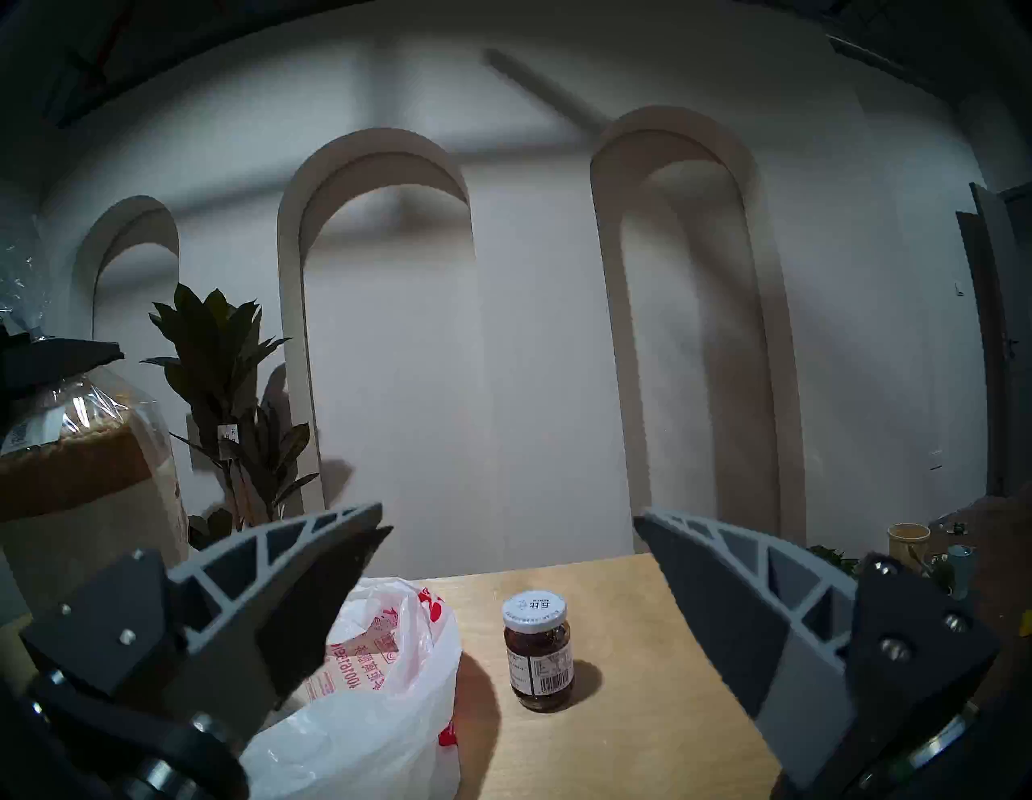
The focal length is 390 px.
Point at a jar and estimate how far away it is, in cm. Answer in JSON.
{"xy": [539, 648], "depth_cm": 30.6}
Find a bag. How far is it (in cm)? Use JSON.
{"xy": [371, 734], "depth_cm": 21.1}
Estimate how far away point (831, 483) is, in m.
1.527
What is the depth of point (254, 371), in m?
1.486
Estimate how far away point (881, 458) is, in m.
1.535
